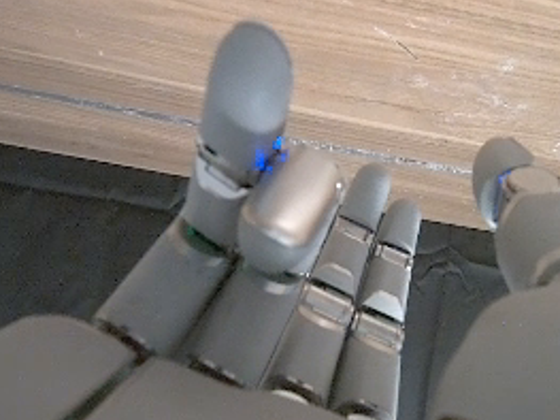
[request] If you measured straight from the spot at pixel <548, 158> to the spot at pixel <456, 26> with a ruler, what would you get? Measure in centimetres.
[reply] 19.8
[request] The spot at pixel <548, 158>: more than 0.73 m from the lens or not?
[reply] no
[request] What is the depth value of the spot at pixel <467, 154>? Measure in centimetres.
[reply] 40.7
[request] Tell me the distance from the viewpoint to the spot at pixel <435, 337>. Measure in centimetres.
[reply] 68.0
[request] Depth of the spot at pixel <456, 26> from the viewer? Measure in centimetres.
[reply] 24.2
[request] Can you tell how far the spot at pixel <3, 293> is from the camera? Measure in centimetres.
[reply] 72.5
